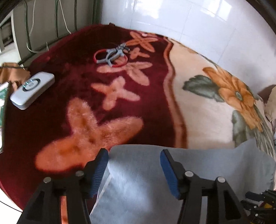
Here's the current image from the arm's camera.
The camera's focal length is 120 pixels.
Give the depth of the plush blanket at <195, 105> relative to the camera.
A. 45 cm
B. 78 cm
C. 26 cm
C
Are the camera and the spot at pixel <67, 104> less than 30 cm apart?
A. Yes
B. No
A
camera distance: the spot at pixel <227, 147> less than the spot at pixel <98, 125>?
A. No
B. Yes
A
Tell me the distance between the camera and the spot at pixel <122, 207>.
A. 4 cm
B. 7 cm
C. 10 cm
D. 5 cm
C
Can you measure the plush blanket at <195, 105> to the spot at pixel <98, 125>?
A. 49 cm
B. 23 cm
B
